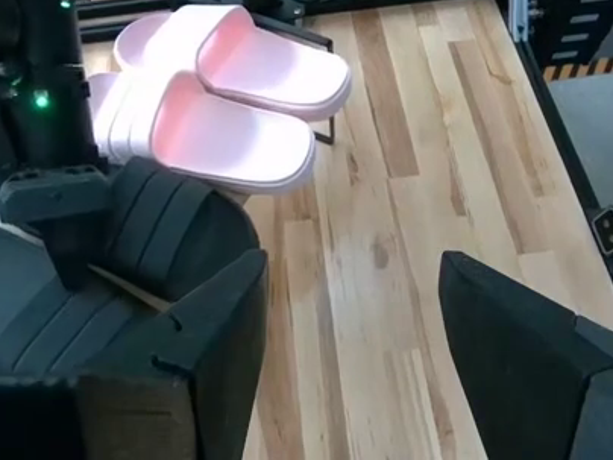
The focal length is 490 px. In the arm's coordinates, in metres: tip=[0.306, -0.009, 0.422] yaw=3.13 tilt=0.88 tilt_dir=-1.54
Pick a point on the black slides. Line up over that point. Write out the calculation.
Black slides: at (158, 217)
Where the gripper would land: (358, 435)
Gap right in the picture ≈ -0.152 m
Gap up in the picture ≈ 0.140 m
Picture right, in the arm's axes = (cos(yaw), sin(yaw)) = (cos(3.13), sin(3.13)) = (-1.000, 0.012)
Picture up, in the arm's axes = (-sin(yaw), cos(yaw)) = (-0.012, -1.000)
Move = gap right * picture right + gap up * picture up = -0.152 * (-1.000, 0.012) + 0.140 * (-0.012, -1.000) = (0.150, -0.142) m
Target = tip + move = (0.306, -0.009) + (0.150, -0.142) = (0.456, -0.151) m
Length of the move = sqrt(0.150^2 + (-0.142)^2) = 0.207 m
Already lined up (within 0.02 m)? 0.207 >= 0.02, so no
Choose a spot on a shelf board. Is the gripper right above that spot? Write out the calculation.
Shelf board: at (126, 286)
Where the gripper would land: (358, 435)
Gap right in the picture ≈ -0.179 m
Gap up in the picture ≈ 0.094 m
Picture right, in the arm's axes = (cos(yaw), sin(yaw)) = (cos(3.13), sin(3.13)) = (-1.000, 0.012)
Picture up, in the arm's axes = (-sin(yaw), cos(yaw)) = (-0.012, -1.000)
Move = gap right * picture right + gap up * picture up = -0.179 * (-1.000, 0.012) + 0.094 * (-0.012, -1.000) = (0.178, -0.096) m
Target = tip + move = (0.306, -0.009) + (0.178, -0.096) = (0.484, -0.105) m
Length of the move = sqrt(0.178^2 + (-0.096)^2) = 0.202 m
Lined up (within 0.02 m)? 0.202 >= 0.02, so no
